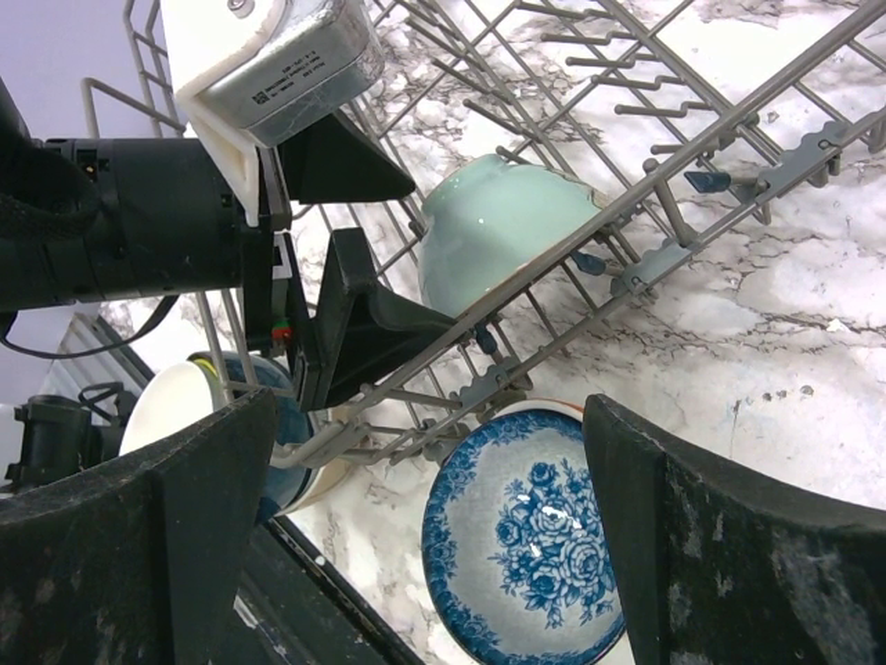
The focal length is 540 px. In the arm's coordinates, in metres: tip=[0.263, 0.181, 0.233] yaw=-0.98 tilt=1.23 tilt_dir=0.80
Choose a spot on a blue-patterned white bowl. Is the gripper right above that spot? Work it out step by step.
Blue-patterned white bowl: at (518, 568)
Going straight down, the gripper lands at: (624, 459)
Offset right in the picture ≈ -0.050 m
Offset up in the picture ≈ -0.059 m
Picture right, in the arm's axes = (cos(yaw), sin(yaw)) = (cos(-0.98), sin(-0.98)) = (0.557, -0.830)
Picture up, in the arm's axes = (-sin(yaw), cos(yaw)) = (0.830, 0.557)
Move = offset right * picture right + offset up * picture up = -0.050 * (0.557, -0.830) + (-0.059) * (0.830, 0.557) = (-0.077, 0.009) m
Goal = tip + move = (0.263, 0.181) + (-0.077, 0.009) = (0.186, 0.190) m
Distance to move = sqrt((-0.077)^2 + 0.009^2) = 0.078 m
Lined up (within 0.02 m)? 0.078 >= 0.02, so no
